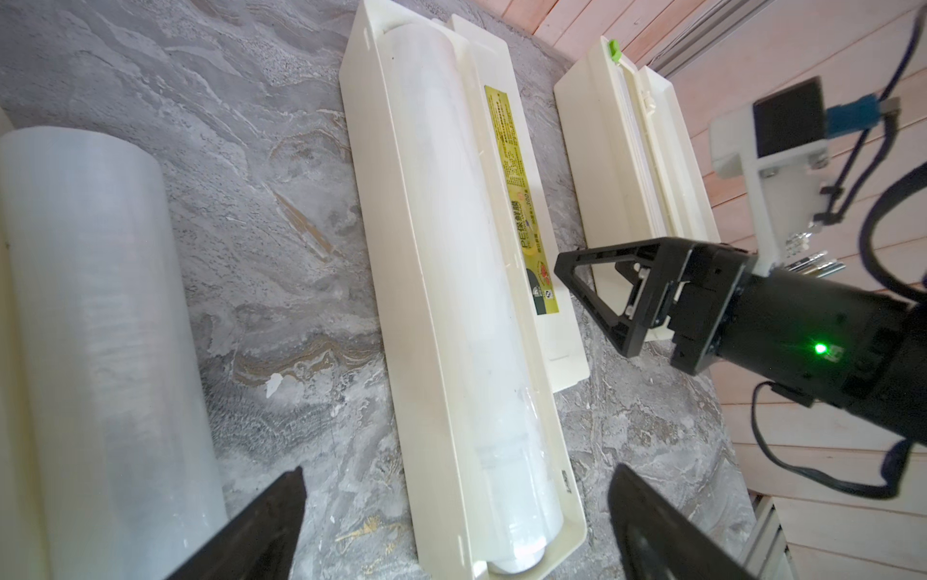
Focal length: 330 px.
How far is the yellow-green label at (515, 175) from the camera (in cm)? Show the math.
Actual size ~ 19.8 cm
Endpoints: (496, 89), (547, 312)
Apparent size = sqrt((547 - 496)**2 + (312 - 89)**2) = 229 px
Distance = focal length * actual size / apparent size = 330 * 19.8 / 229 = 28.5 cm
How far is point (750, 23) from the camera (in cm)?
50.9
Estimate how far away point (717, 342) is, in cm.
19.1
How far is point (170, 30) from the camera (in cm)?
19.5
